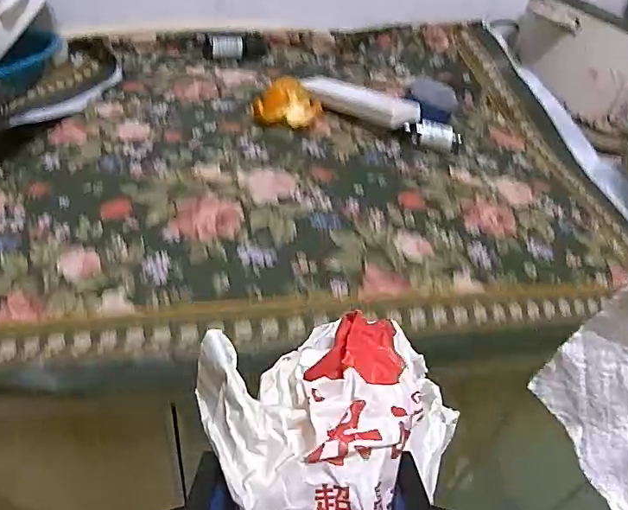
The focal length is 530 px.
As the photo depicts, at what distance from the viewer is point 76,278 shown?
13.68 inches

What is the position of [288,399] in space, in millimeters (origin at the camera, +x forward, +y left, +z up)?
(121, 6, -34)

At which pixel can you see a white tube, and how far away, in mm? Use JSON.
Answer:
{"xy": [364, 103], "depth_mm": 565}

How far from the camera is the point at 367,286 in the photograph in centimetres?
38.4

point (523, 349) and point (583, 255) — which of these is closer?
point (523, 349)

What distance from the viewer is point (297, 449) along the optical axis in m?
0.112

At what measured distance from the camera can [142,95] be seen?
59.3 centimetres

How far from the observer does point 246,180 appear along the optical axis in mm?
471

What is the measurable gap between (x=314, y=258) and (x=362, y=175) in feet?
0.467

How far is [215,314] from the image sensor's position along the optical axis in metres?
0.342

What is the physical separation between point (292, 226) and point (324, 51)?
447mm

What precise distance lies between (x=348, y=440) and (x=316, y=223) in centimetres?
33.1

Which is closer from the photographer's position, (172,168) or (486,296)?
(486,296)

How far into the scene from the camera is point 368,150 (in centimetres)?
54.8

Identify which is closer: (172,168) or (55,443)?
(55,443)

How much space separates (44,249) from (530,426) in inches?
20.68

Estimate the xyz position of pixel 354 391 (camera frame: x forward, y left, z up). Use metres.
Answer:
(0.117, -0.009, -0.031)

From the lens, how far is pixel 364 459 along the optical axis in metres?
0.108

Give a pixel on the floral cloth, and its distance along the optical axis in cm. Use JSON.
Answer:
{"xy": [223, 227], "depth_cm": 41.2}

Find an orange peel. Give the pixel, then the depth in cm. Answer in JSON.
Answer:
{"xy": [285, 104], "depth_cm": 55.1}
